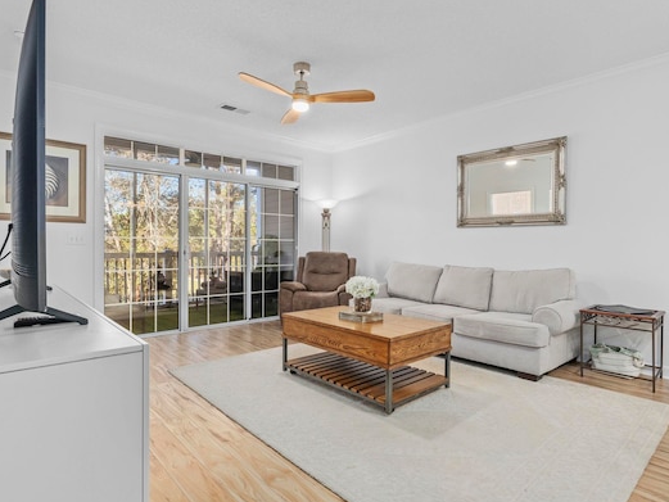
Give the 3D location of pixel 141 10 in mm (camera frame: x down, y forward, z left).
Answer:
(-1625, 2697, 1305)

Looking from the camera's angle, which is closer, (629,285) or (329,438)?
(329,438)

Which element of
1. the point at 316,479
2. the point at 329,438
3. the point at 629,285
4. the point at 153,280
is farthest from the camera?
the point at 153,280

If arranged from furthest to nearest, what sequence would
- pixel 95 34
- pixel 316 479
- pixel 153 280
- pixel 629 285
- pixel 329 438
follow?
pixel 153 280 > pixel 629 285 > pixel 95 34 > pixel 329 438 > pixel 316 479

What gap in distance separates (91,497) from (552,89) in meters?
4.70

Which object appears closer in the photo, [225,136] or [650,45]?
[650,45]

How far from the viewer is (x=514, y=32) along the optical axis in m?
3.03

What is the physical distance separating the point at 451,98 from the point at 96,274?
4.19 metres

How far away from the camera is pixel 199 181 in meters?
5.02

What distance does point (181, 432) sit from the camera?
2.33m

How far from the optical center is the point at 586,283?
153 inches

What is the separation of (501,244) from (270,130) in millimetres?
3258

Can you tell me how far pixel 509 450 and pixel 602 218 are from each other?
261 cm

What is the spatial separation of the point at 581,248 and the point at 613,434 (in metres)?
2.04

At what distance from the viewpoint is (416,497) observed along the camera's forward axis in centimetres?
176

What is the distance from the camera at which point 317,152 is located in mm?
6349

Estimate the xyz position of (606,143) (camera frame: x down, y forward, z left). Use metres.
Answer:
(-0.99, 3.78, -2.48)

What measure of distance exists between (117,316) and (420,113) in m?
4.19

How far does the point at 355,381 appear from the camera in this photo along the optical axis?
2.89 m

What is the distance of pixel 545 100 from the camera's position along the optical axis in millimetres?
4161

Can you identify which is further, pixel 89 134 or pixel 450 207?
pixel 450 207

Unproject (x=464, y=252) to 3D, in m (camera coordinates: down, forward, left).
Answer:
(0.01, 4.82, -1.52)

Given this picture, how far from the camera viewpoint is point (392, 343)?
261 cm
